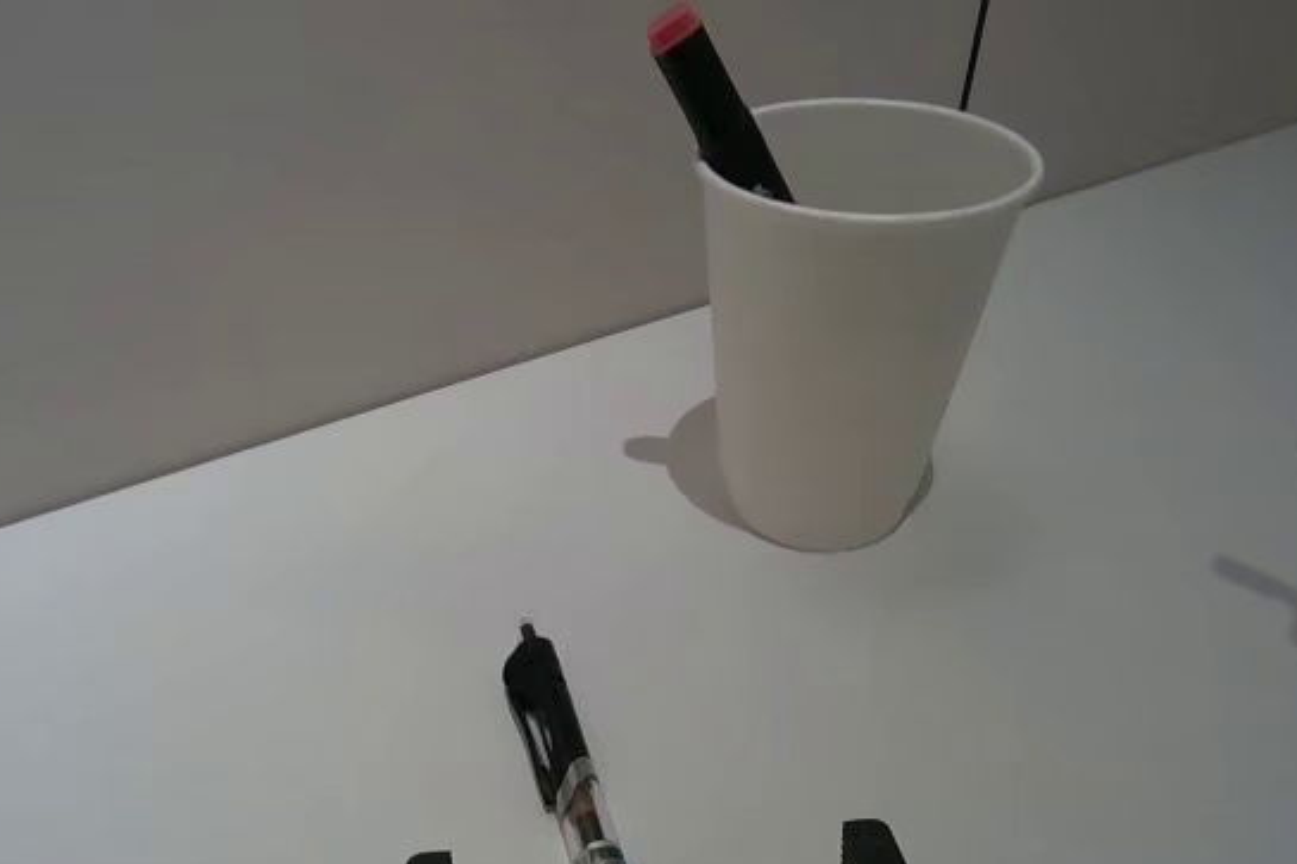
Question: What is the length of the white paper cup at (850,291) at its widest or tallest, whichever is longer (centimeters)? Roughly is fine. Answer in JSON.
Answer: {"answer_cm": 13}

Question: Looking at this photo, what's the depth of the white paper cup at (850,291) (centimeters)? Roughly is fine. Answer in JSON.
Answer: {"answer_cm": 23}

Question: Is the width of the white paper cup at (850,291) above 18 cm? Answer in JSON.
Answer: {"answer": false}

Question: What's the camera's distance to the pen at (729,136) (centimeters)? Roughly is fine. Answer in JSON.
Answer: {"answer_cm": 23}

